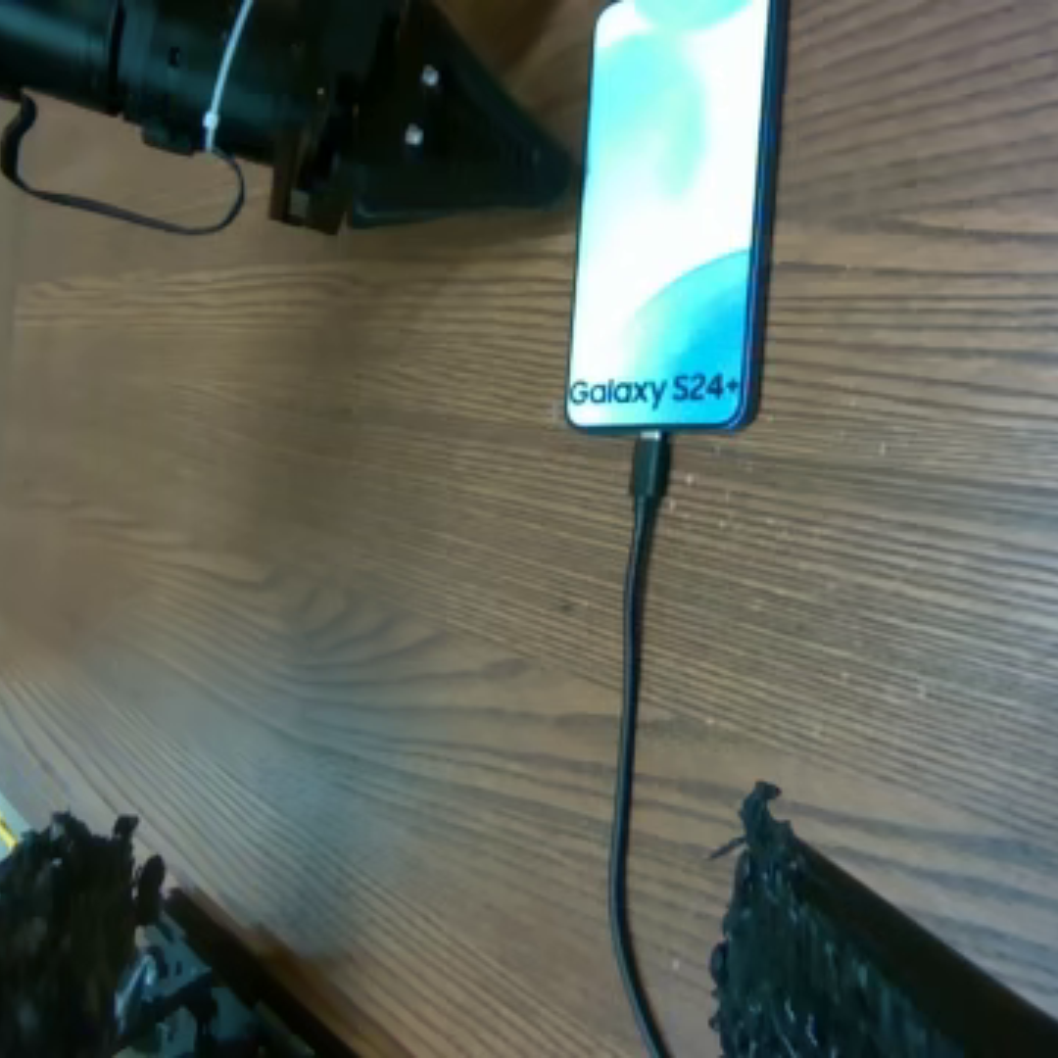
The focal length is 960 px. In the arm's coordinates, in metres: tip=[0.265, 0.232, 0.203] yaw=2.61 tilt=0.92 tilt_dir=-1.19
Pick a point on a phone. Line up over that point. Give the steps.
Phone: pixel (686, 54)
Spot straight below the gripper: (1042, 711)
Gap right in the picture: about -0.094 m
Gap up in the picture: about 0.214 m
Picture right, in the arm's axes = (cos(yaw), sin(yaw)) = (cos(2.61), sin(2.61)) = (-0.862, 0.507)
Picture up, in the arm's axes = (-sin(yaw), cos(yaw)) = (-0.507, -0.862)
Move = gap right * picture right + gap up * picture up = -0.094 * (-0.862, 0.507) + 0.214 * (-0.507, -0.862) = (-0.027, -0.232) m
New position = tip + move = (0.265, 0.232) + (-0.027, -0.232) = (0.238, 0.000) m
Length of the move = sqrt((-0.027)^2 + (-0.232)^2) = 0.234 m
Lined up before the move (within 0.02 m)? 0.234 >= 0.02, so no
